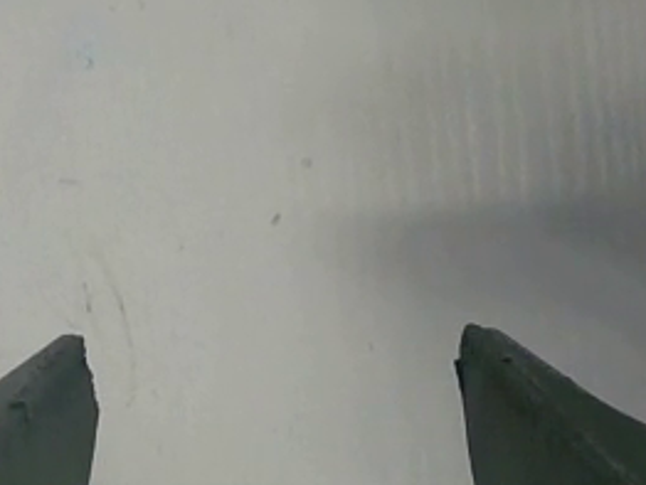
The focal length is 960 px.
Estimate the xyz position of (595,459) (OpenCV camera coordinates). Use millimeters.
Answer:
(26, 21, 93)

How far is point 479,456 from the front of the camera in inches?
5.53

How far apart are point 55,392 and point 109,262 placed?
14.4 cm

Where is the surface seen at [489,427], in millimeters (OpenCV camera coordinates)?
(23, 25, 132)

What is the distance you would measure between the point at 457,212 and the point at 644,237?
0.119ft

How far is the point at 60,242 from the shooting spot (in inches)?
11.01

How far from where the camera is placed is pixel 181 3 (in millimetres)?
224

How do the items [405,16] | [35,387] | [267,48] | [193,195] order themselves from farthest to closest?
[193,195]
[267,48]
[405,16]
[35,387]

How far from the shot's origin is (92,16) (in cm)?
25.0

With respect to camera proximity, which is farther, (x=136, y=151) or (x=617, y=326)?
(x=136, y=151)

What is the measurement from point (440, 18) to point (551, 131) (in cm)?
3.0

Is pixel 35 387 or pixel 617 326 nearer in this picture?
pixel 35 387

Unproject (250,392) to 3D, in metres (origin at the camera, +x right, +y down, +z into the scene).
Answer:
(-0.017, 0.036, 0.230)

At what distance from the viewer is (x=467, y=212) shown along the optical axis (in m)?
0.178

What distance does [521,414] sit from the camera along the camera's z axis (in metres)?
0.115

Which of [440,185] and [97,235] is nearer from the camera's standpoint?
[440,185]

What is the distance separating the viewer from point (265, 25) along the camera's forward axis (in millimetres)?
206

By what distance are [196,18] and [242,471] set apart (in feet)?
0.361

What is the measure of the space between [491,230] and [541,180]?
1.4 cm

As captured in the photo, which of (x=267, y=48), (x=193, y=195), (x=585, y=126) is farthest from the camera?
(x=193, y=195)

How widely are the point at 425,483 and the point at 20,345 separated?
16.3 centimetres

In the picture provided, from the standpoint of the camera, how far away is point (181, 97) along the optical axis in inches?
9.05

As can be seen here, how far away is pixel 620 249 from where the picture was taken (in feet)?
0.518
